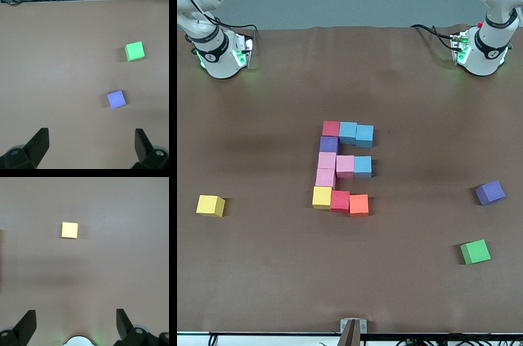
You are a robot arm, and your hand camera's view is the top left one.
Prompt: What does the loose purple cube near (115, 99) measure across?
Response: Roughly 2.4 in.

